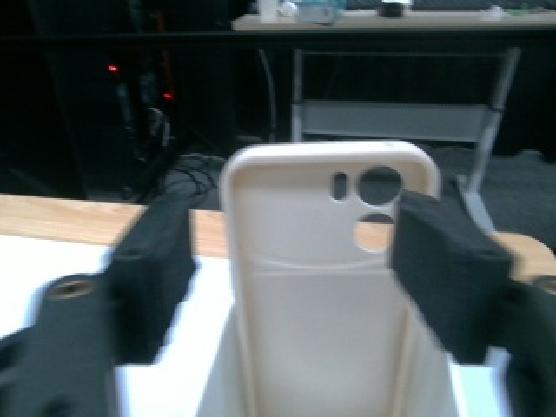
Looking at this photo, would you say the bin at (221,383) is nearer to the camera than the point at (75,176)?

yes

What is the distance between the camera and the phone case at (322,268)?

about 16.8 cm

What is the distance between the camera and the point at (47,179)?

about 144.4 cm

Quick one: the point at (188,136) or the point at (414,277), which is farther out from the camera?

the point at (188,136)

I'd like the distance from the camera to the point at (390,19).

about 103.0 cm

